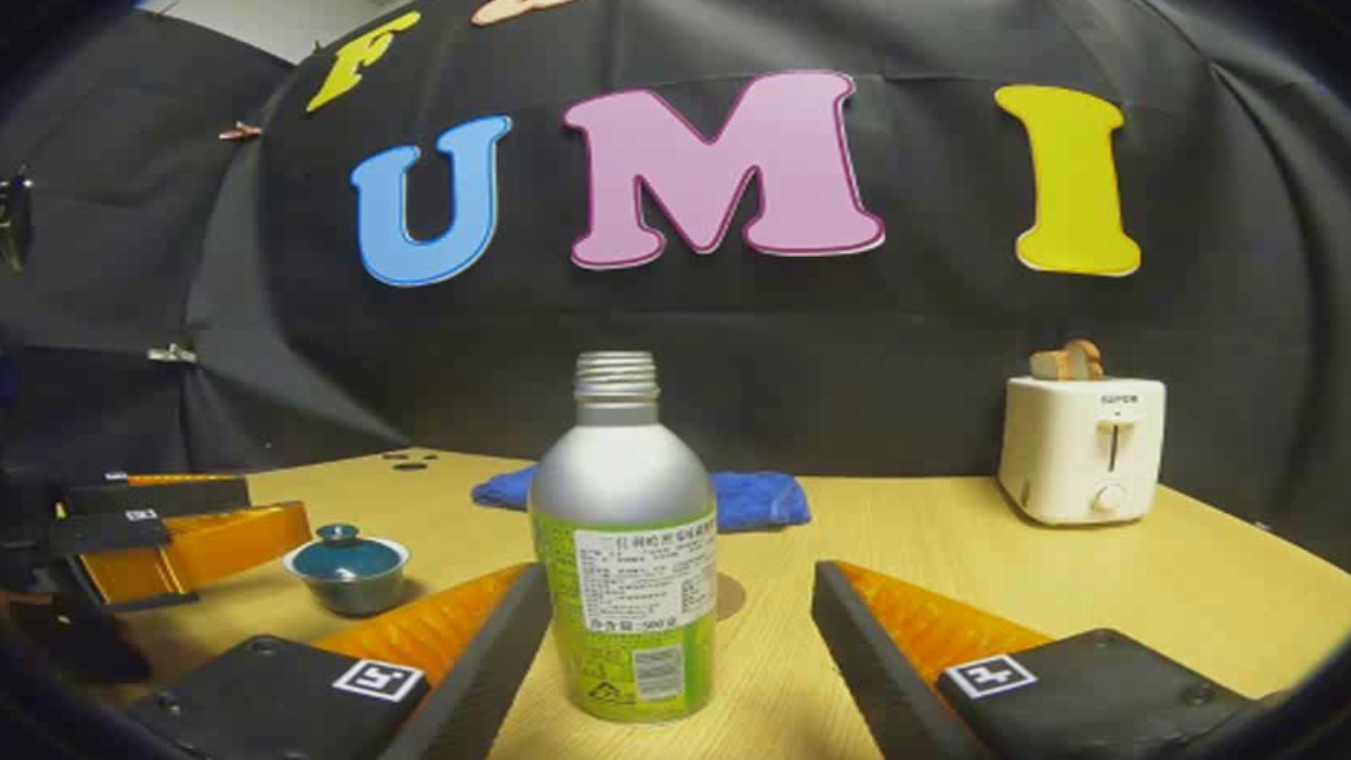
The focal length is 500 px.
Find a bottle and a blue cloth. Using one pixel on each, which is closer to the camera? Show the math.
Bottle: at (621, 505), depth ≈ 15.9 cm
Blue cloth: at (760, 497), depth ≈ 46.7 cm
Comparison: 15.9 < 46.7
Answer: bottle
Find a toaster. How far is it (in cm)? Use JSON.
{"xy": [1079, 424], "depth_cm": 29.8}
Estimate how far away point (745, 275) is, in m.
0.518
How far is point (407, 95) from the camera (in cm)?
54.1
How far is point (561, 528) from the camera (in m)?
0.162
